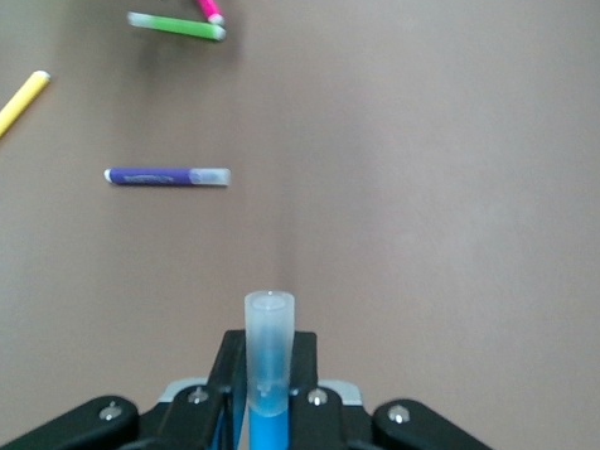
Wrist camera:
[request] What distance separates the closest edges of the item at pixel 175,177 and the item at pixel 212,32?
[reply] around 17 cm
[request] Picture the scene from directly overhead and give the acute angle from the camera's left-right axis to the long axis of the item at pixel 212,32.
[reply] around 24 degrees
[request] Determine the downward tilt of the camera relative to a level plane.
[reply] around 64 degrees
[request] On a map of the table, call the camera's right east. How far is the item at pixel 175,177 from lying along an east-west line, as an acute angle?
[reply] around 7 degrees
